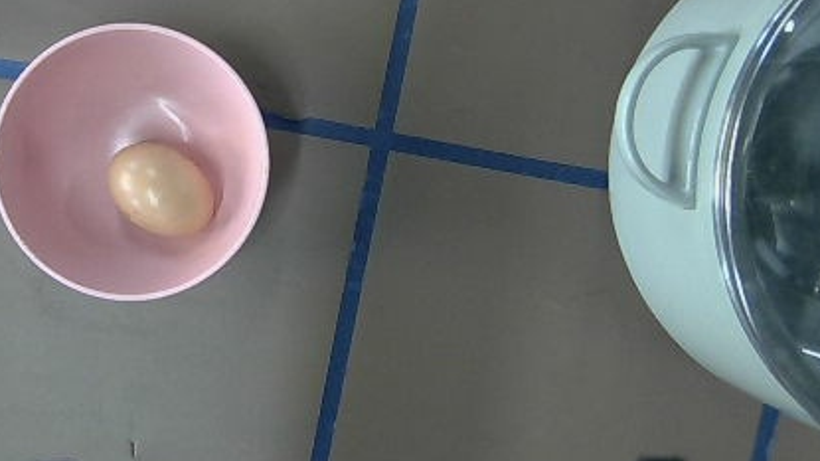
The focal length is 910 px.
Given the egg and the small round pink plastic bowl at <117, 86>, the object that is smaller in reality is the egg.
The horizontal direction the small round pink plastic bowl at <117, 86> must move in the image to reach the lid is right.
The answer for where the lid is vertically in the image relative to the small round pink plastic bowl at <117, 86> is down.
